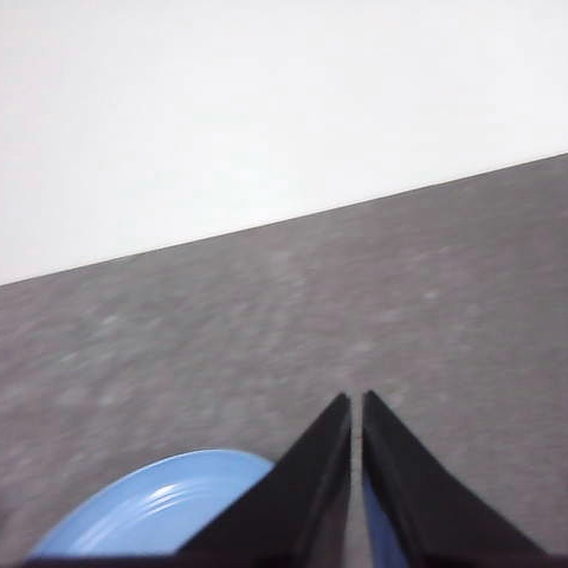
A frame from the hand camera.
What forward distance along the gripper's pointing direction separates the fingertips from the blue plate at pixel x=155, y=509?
18.5 cm
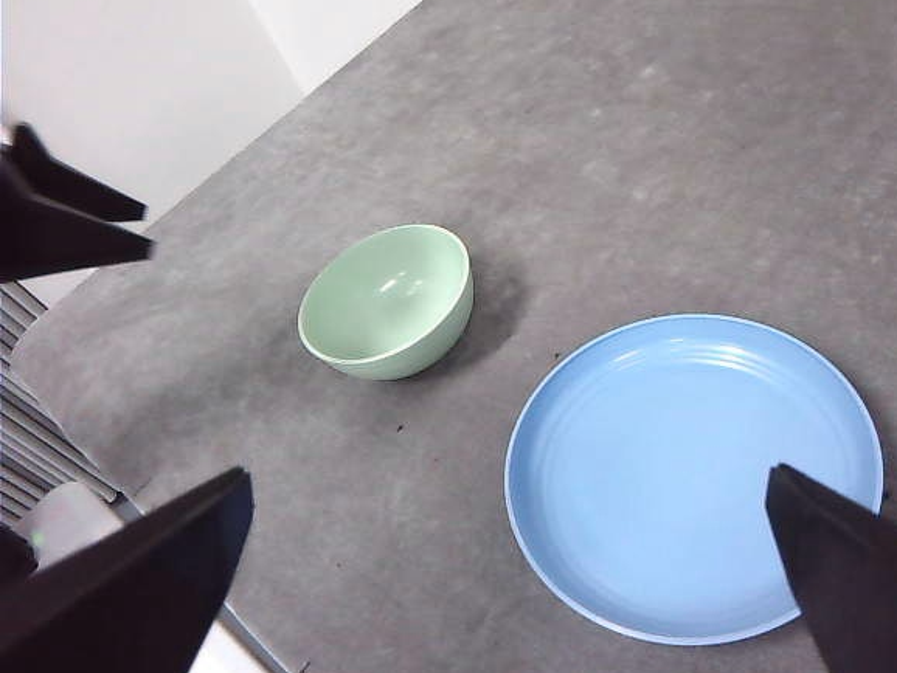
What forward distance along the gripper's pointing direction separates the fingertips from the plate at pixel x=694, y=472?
23.7 cm
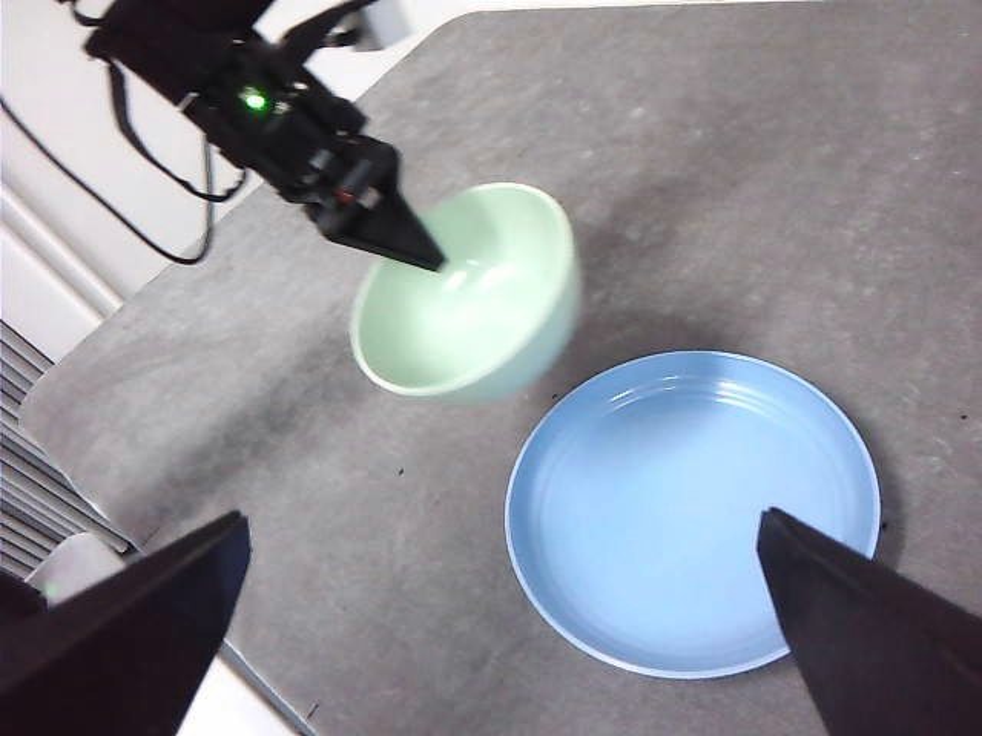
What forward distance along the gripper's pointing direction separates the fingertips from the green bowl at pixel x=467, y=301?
33.7 cm
